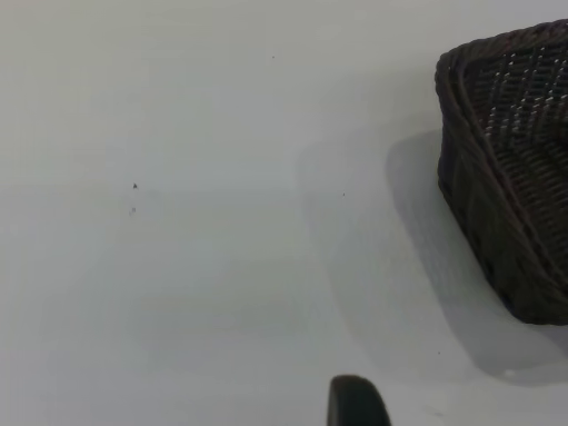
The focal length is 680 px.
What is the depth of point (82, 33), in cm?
57.5
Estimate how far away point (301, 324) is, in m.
0.452
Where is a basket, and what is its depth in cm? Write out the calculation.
Location: (502, 86)
Endpoints: (501, 35), (501, 299)
Apparent span = 299 − 35 = 264 px
Actual span ≈ 17.1 cm
Depth = focal length × actual span ÷ apparent span = 680 × 17.1 ÷ 264 = 44.0 cm
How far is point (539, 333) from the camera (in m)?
0.445
